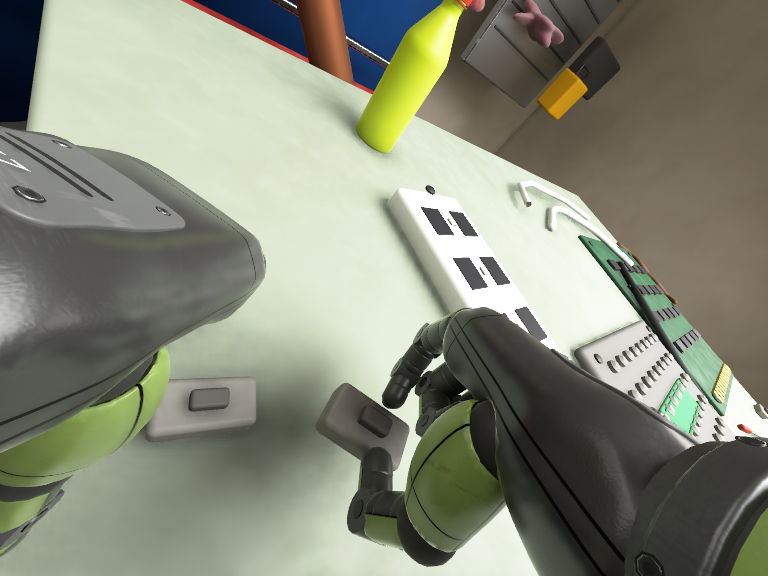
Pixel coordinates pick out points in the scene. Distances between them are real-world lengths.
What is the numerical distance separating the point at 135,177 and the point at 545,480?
123 millimetres

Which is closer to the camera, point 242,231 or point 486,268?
point 242,231

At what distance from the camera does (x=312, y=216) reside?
318mm

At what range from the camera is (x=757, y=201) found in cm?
202.5

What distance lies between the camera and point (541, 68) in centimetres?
220.2

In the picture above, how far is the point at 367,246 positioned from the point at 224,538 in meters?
0.262

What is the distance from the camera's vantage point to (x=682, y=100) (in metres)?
2.278

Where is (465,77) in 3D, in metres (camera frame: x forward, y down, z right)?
(2.467, -1.692, 0.655)

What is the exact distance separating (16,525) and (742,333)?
3248 mm

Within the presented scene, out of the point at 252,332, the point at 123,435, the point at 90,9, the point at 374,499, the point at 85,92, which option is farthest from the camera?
the point at 90,9

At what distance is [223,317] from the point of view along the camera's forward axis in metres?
0.099

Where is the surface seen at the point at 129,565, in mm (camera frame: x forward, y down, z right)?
(130, 117, -108)

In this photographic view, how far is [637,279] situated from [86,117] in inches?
53.47

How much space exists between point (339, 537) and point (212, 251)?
7.12 inches

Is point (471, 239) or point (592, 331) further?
point (592, 331)

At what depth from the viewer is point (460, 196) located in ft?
1.927

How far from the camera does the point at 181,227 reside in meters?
0.074

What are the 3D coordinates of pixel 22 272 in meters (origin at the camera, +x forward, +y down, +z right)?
(0.038, -0.002, -0.045)

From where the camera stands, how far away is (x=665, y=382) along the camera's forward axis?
0.587 metres

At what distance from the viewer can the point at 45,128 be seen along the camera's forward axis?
0.703 ft

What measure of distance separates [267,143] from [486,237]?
379 millimetres

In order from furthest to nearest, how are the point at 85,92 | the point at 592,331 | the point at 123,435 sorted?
1. the point at 592,331
2. the point at 85,92
3. the point at 123,435

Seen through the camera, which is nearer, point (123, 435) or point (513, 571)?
point (123, 435)
